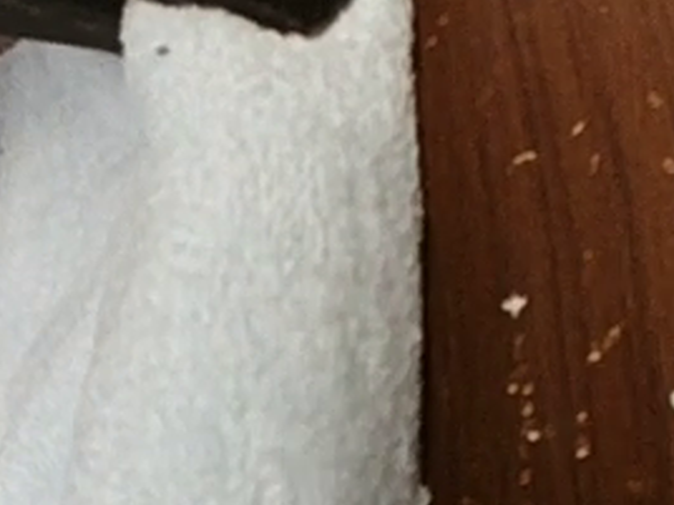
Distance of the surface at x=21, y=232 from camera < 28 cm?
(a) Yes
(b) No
a
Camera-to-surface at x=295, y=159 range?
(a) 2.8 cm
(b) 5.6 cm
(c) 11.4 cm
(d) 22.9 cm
c
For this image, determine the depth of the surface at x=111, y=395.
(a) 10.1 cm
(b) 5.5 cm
a
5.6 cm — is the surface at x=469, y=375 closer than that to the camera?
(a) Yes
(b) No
b
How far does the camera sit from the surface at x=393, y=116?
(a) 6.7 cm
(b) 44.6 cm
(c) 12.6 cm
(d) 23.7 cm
c
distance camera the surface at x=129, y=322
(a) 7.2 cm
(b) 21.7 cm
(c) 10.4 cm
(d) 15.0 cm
c
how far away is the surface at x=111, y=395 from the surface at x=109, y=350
0.6 cm
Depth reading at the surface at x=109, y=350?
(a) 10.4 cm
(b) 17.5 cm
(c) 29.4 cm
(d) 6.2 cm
a
